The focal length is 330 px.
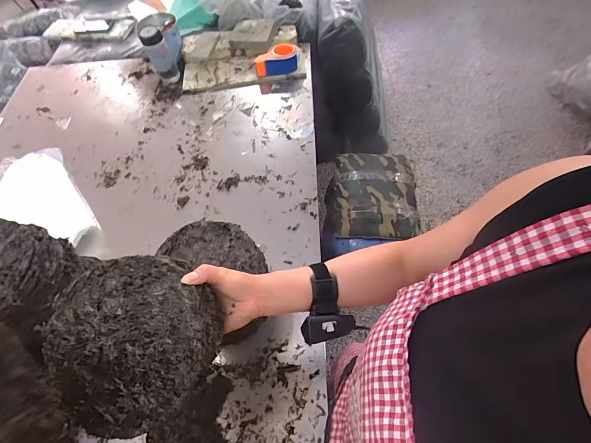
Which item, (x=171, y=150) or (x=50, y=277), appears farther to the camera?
(x=171, y=150)

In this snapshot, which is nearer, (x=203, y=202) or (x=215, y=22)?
(x=203, y=202)

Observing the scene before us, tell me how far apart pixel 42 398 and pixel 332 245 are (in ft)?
2.604

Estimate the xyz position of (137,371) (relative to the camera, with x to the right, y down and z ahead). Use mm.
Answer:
(-179, 170, 377)

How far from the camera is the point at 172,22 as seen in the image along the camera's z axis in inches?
48.01

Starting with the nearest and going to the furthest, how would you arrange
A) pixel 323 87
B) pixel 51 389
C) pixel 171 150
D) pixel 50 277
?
pixel 51 389, pixel 50 277, pixel 171 150, pixel 323 87

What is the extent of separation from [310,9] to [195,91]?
1.825ft

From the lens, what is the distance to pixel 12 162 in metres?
1.036

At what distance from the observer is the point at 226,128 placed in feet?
3.490

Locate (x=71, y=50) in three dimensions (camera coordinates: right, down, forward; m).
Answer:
(-0.943, -0.719, 1.400)

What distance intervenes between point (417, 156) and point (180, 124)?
4.042 feet

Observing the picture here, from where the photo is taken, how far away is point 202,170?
3.291 feet

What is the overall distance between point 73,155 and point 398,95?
1.723 m

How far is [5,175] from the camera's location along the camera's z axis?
39.63 inches

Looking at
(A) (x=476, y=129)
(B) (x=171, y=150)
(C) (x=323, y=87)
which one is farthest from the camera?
(A) (x=476, y=129)

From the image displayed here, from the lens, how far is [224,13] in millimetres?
1273

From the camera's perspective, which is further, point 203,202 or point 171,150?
point 171,150

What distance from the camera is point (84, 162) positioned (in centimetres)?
106.2

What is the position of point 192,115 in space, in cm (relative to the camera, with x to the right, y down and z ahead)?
(-35.0, -36.1, 113.4)

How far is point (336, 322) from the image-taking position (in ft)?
1.446

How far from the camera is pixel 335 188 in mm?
1117

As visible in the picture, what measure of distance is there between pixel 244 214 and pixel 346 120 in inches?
34.78

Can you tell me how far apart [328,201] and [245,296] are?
28.18 inches
